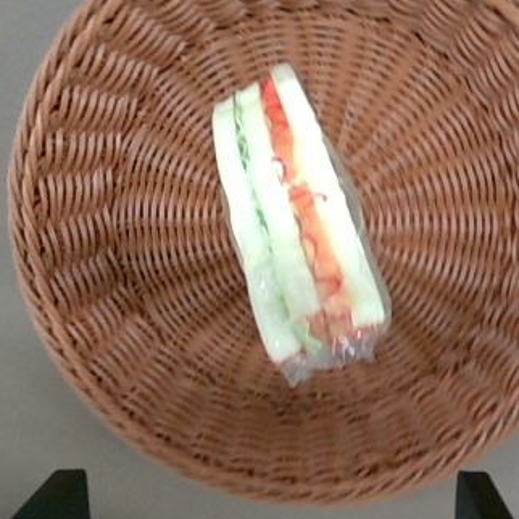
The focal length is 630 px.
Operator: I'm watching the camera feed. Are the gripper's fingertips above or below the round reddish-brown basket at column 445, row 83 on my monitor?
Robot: Below.
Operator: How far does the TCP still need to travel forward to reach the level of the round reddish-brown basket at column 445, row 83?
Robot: 0.184m.
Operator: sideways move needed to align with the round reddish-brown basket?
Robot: Right by 0.077m.
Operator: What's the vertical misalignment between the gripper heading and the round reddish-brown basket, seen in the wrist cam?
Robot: Up by 0.126m.
